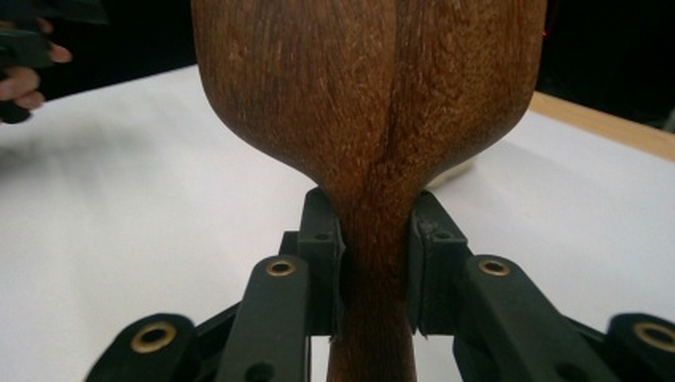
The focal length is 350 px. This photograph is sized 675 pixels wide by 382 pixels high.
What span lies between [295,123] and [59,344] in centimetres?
22.6

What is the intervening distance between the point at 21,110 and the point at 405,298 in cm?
41.6

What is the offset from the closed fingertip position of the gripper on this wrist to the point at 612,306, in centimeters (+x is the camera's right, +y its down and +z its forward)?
(15.5, 6.2, 9.1)

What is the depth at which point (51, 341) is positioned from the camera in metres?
0.204

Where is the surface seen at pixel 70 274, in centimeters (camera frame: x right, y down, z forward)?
(-18.7, 5.9, 24.2)

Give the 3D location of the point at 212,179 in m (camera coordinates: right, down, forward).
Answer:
(-0.115, -0.011, 0.320)

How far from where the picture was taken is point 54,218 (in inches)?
11.28

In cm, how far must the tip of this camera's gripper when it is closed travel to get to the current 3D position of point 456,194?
19.8

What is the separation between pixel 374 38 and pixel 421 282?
51 millimetres

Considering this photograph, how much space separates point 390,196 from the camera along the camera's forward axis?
78mm

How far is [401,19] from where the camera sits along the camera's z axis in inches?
2.67

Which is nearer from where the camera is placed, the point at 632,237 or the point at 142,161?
the point at 632,237

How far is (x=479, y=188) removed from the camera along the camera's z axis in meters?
0.293

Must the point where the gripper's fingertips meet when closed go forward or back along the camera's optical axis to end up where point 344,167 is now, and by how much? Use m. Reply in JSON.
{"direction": "back", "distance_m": 0.035}

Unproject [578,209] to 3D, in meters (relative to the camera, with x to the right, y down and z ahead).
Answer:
(0.189, 0.015, 0.269)

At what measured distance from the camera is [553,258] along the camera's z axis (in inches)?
9.18

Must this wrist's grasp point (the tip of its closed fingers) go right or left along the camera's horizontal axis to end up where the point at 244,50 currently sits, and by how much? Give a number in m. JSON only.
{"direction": "left", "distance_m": 0.028}

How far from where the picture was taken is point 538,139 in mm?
350

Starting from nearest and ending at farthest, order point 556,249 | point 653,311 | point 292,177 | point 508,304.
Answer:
1. point 508,304
2. point 653,311
3. point 556,249
4. point 292,177

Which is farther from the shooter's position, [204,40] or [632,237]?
[632,237]

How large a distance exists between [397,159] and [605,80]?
1714 mm

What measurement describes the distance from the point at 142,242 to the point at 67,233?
6.8 cm

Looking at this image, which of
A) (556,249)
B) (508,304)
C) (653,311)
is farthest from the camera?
(556,249)

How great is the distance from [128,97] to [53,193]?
201mm

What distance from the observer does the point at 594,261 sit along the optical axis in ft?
0.752

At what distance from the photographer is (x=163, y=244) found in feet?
0.852

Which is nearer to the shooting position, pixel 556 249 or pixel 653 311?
pixel 653 311
